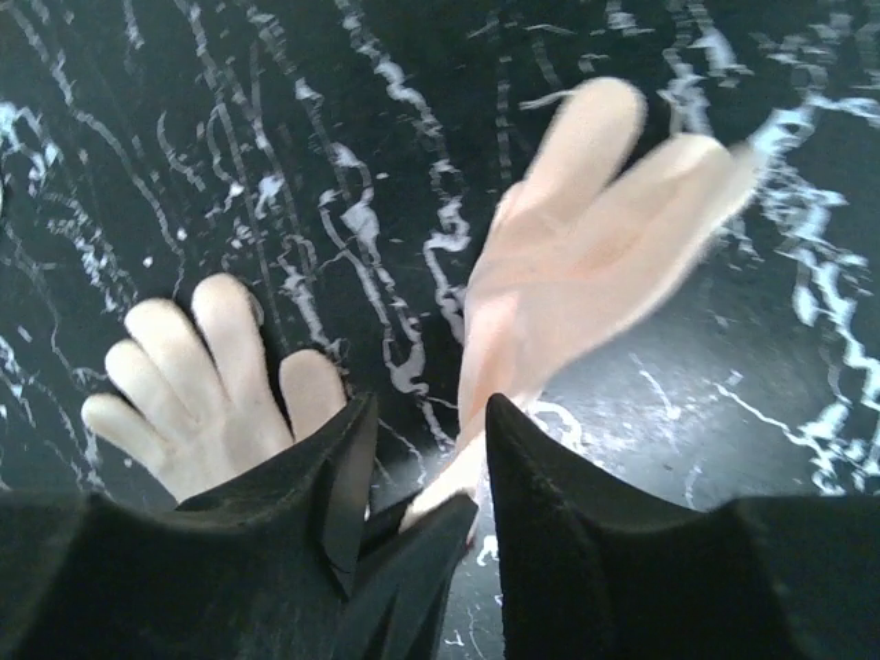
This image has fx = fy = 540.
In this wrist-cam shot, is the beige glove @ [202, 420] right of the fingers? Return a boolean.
false
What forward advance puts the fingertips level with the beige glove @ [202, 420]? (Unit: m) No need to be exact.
Something like 0.07 m.
